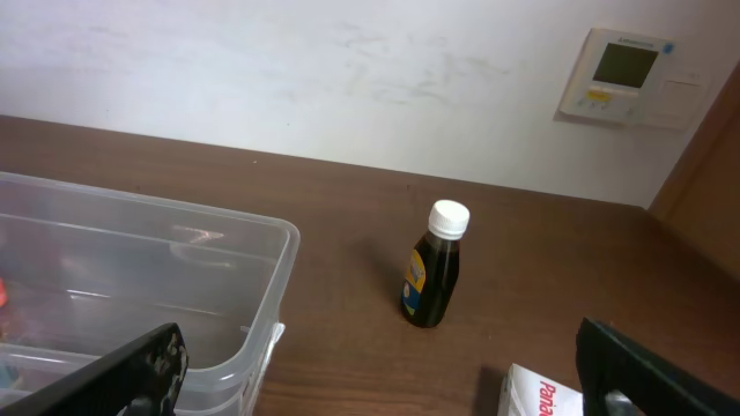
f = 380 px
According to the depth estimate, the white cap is 11.5 in from the camera.
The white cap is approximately 1.1 in in width.
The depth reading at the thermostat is 23.2 in.
